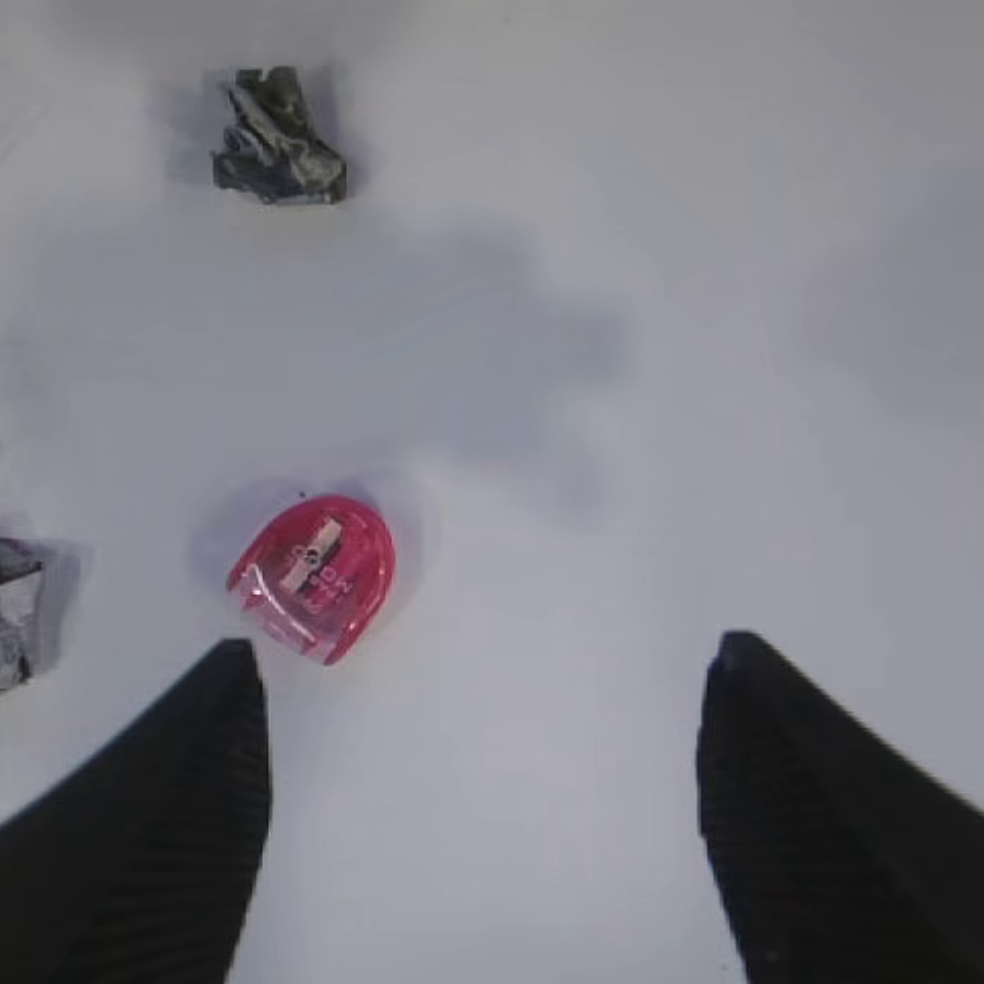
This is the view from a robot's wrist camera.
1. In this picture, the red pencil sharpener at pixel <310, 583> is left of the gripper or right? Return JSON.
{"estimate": "left"}
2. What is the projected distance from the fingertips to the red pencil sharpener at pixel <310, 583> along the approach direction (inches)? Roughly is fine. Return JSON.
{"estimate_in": 5}
